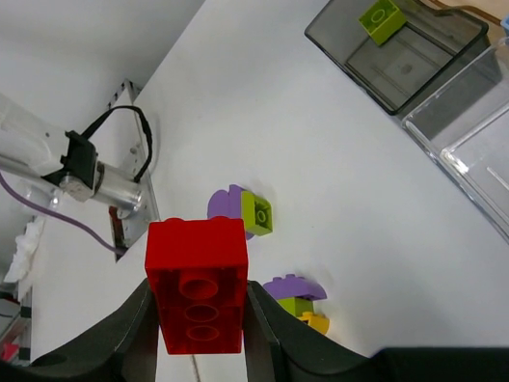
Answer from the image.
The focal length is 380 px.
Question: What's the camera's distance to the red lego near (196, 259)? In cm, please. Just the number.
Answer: 11.8

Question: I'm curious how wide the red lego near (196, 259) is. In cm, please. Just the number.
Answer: 3.1

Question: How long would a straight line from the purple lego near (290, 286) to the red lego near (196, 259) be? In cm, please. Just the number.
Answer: 25.7

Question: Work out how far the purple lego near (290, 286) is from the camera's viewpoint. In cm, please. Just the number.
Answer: 35.8

